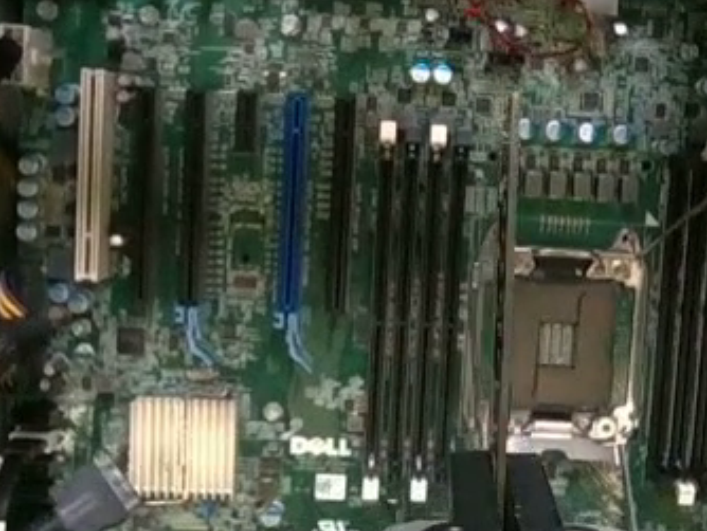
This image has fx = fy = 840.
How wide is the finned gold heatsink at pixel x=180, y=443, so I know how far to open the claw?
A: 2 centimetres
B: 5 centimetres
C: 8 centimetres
B
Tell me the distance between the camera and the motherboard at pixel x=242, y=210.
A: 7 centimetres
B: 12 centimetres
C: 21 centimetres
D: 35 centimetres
D
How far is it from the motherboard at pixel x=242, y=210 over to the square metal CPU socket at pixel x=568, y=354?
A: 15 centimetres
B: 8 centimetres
A
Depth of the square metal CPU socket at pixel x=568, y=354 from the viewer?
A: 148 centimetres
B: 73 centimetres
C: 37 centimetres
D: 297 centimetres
C
